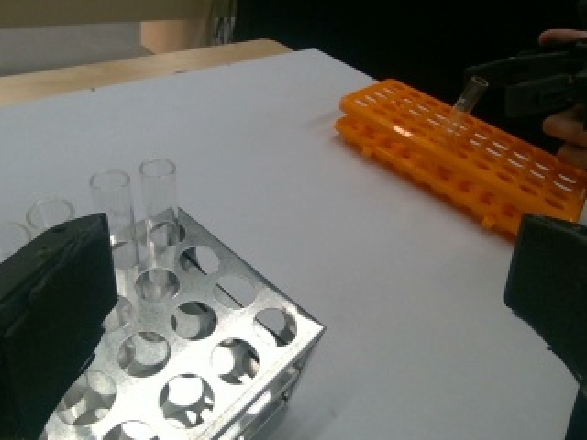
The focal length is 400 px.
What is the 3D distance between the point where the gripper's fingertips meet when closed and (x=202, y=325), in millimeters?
72

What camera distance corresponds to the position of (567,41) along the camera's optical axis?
36.2 cm

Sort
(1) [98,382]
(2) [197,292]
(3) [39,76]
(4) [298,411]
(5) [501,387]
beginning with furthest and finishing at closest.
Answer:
1. (3) [39,76]
2. (5) [501,387]
3. (4) [298,411]
4. (2) [197,292]
5. (1) [98,382]

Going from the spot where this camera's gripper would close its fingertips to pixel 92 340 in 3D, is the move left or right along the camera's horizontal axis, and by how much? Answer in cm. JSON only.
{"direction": "left", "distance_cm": 4.3}

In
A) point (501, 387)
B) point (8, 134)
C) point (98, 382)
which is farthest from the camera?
point (8, 134)

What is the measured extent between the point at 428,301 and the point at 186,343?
207 mm

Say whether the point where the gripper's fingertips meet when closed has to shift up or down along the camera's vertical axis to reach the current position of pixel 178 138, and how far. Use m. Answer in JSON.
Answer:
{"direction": "up", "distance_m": 0.087}

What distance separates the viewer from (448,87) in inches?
43.68

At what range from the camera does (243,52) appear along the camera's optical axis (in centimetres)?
64.6

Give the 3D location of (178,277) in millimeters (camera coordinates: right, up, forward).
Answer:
(-50, -25, 171)

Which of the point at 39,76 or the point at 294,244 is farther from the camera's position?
the point at 39,76

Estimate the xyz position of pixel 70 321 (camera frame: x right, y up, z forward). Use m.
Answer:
(-0.041, -0.019, 0.069)

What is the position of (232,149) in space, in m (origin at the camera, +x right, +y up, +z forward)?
(-0.061, 0.070, 0.390)

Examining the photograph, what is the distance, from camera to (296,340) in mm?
165

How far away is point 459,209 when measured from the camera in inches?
15.91

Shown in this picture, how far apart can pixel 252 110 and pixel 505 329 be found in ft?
1.090

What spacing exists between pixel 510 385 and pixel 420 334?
0.200 ft

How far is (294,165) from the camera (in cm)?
39.4

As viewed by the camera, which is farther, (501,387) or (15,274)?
(501,387)

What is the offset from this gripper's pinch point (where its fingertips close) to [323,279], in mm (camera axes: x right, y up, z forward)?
(19, -37, 179)

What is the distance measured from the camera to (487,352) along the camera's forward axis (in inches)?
10.94

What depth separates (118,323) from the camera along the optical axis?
0.148 metres

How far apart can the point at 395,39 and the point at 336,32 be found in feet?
0.778

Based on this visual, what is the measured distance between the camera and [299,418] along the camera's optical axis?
0.696ft

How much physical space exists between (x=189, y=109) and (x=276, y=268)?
0.773 feet

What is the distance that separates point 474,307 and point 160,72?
464 mm

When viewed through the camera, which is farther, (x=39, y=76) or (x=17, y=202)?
(x=39, y=76)
